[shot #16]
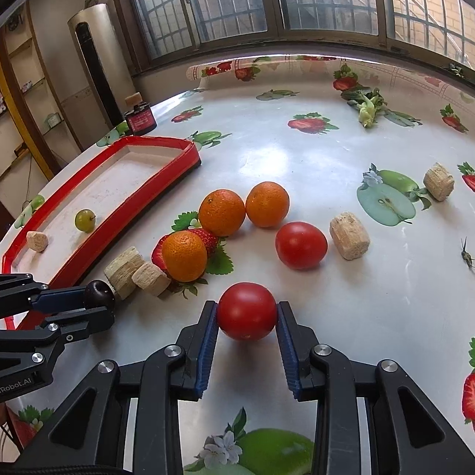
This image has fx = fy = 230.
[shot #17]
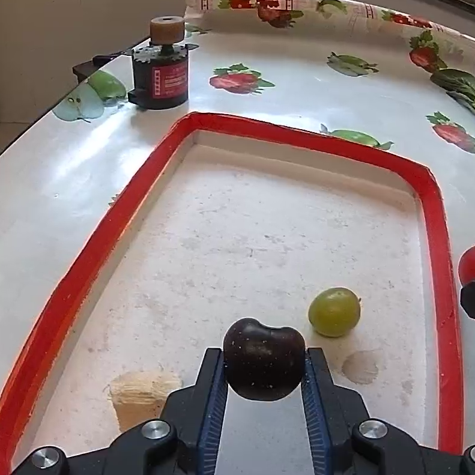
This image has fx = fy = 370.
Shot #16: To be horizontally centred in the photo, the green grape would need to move right.
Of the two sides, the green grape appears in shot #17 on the right.
